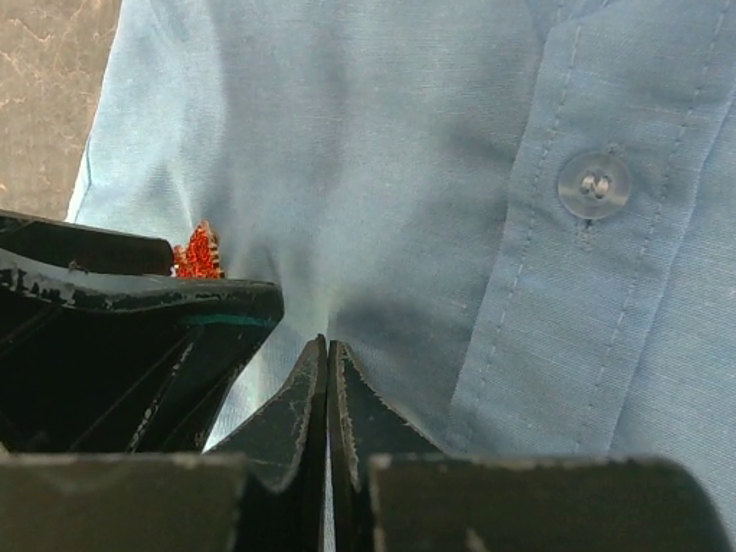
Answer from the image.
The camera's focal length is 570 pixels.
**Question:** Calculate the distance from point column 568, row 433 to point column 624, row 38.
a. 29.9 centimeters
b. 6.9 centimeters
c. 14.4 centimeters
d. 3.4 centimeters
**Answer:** b. 6.9 centimeters

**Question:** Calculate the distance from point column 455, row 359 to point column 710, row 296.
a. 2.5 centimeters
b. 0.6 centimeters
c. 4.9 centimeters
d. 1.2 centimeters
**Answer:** c. 4.9 centimeters

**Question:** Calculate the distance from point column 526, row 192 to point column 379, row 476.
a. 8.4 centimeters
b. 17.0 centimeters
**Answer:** a. 8.4 centimeters

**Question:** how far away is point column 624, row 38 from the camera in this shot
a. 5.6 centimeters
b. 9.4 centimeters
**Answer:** b. 9.4 centimeters

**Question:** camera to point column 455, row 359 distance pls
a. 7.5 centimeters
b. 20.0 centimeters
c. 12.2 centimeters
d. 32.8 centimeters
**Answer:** c. 12.2 centimeters

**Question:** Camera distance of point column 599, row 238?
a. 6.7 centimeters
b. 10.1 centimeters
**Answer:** b. 10.1 centimeters

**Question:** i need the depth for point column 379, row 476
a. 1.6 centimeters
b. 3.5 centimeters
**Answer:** b. 3.5 centimeters

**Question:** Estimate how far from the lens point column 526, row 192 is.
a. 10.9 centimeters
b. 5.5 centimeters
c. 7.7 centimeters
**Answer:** a. 10.9 centimeters

